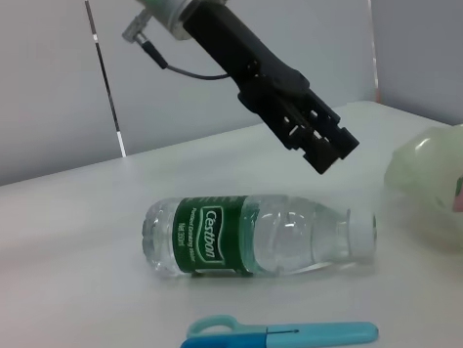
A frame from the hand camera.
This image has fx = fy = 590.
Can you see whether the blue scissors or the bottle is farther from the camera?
the bottle
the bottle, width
5.9 centimeters
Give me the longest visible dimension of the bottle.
17.9 centimeters
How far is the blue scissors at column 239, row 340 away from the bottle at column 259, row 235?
8.5 centimeters
